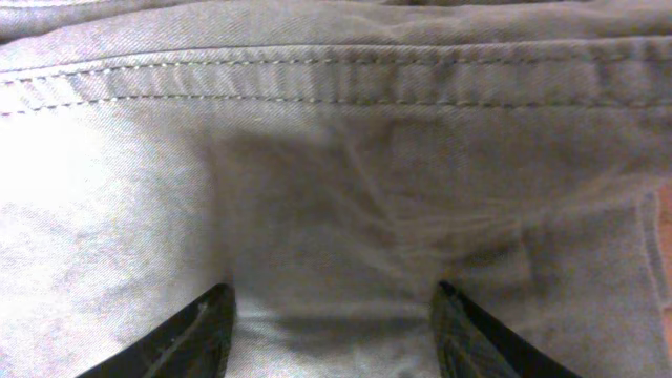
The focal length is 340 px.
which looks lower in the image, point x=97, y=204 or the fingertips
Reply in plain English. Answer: In the image, the fingertips appear lower than point x=97, y=204.
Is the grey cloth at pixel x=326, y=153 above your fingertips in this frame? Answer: Yes.
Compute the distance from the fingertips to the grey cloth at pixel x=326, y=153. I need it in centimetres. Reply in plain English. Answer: 4.4 cm, roughly.
